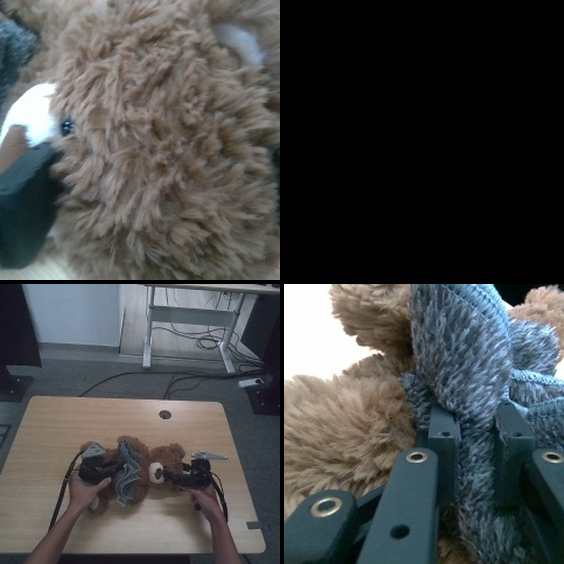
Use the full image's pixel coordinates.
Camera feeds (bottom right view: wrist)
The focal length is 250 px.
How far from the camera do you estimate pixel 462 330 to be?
93mm

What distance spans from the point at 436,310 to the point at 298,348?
0.217 metres

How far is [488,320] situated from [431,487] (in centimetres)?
6.5

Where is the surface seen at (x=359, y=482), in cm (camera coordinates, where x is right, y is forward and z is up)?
(-2.5, 10.5, -2.4)

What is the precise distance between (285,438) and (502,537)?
0.296ft

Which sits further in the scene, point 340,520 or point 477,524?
point 477,524

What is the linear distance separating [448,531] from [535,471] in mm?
46

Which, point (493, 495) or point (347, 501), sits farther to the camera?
point (493, 495)

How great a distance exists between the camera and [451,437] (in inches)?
3.24

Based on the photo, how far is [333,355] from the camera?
27.0 cm

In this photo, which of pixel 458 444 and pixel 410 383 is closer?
pixel 458 444

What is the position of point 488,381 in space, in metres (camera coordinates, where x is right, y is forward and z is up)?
(0.025, 0.096, 0.017)

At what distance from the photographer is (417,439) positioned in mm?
96

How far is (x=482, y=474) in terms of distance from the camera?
9.3 centimetres

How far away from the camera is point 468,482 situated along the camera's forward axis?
93 millimetres

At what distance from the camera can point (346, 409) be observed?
11.2 cm

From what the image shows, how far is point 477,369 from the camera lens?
0.095 m
